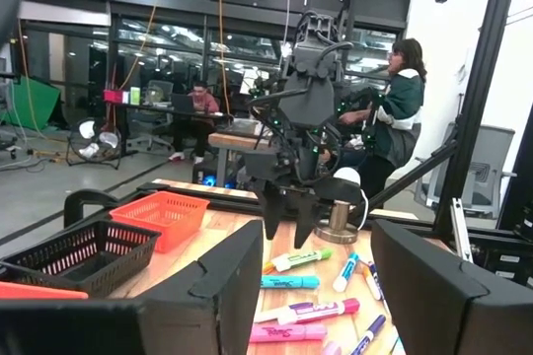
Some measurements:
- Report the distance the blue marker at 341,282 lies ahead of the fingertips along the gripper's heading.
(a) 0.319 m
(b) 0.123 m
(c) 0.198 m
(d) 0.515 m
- (a) 0.319 m
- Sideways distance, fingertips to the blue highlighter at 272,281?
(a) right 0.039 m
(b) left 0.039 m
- (b) left 0.039 m
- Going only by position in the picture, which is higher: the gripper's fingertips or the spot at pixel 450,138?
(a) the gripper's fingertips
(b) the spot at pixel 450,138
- (b) the spot at pixel 450,138
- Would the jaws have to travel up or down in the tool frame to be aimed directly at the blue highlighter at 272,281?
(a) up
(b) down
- (b) down
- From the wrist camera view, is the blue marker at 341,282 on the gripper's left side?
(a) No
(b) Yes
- (a) No
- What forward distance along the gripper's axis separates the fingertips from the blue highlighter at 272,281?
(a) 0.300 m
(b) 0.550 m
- (a) 0.300 m
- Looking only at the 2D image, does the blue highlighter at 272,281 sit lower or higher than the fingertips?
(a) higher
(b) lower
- (b) lower
